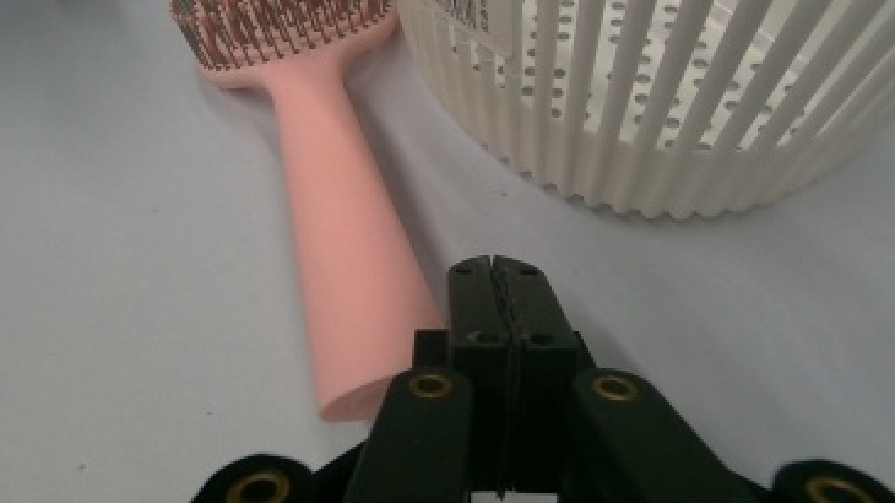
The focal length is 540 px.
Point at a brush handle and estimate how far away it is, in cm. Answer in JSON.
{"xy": [369, 303], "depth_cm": 10.1}
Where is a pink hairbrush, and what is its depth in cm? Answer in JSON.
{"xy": [278, 20], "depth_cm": 16.8}
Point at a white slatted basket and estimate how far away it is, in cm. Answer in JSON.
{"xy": [692, 82], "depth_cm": 10.3}
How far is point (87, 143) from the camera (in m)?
0.180
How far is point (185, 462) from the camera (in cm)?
12.6
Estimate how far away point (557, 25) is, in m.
0.099
